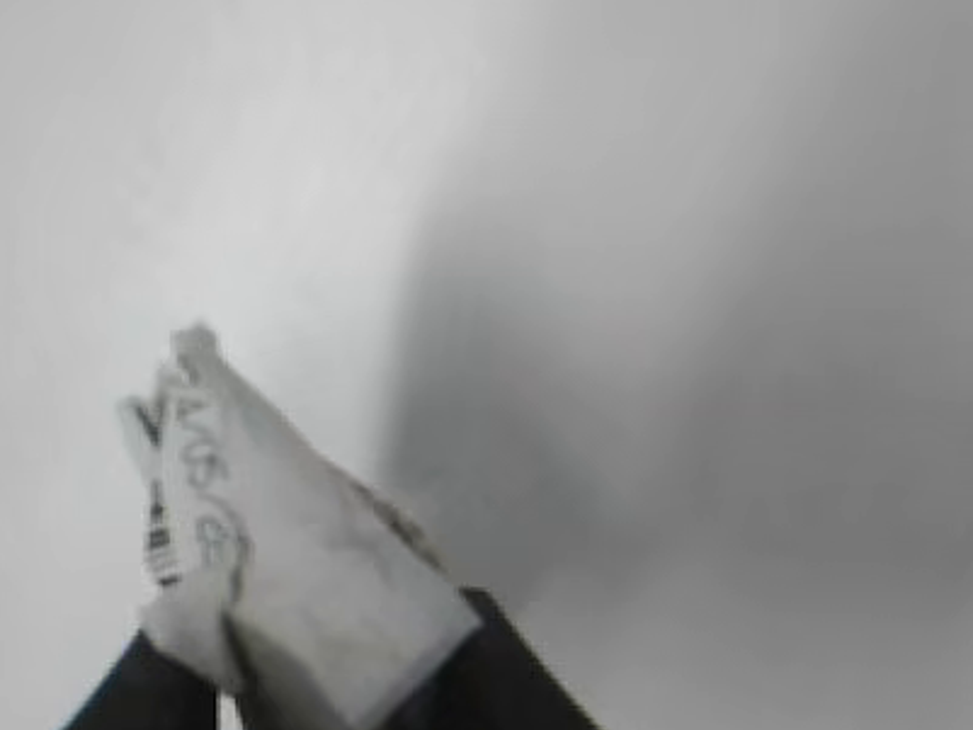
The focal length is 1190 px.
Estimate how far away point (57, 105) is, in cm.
15.4
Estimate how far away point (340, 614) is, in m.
0.10
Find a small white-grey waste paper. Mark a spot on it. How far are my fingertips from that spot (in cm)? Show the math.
Where the fingertips would meet: pixel (328, 689), depth ≈ 12.1 cm
Small white-grey waste paper: pixel (299, 600), depth ≈ 10.2 cm
Forward = object depth − fingertip depth = 10.2 − 12.1 = -1.9 cm
Right of the fingertips ≈ -0.2 cm
Down from the fingertips ≈ -1.2 cm
Distance = √(forward² + right² + down²) = √((-1.9)² + (-0.2)² + (-1.2)²) = 2.3 cm
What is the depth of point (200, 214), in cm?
15.6
